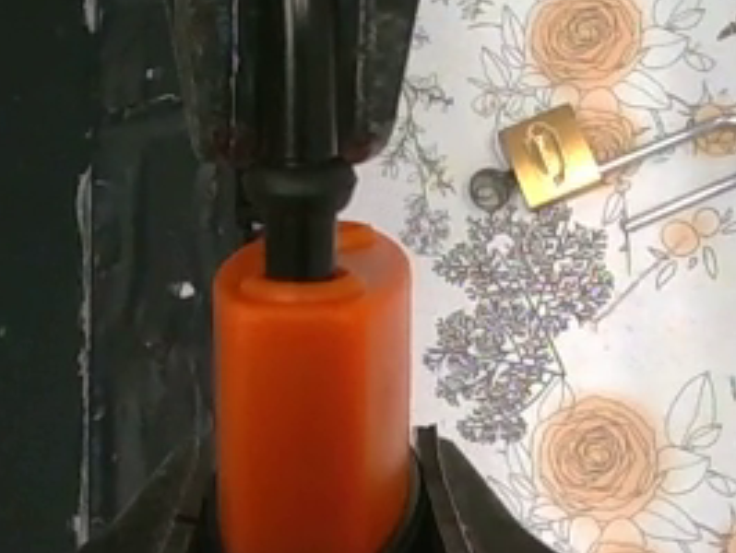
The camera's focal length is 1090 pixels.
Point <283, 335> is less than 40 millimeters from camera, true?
no
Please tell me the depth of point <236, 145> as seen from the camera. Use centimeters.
10.2 centimeters
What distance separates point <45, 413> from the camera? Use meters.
0.405 meters
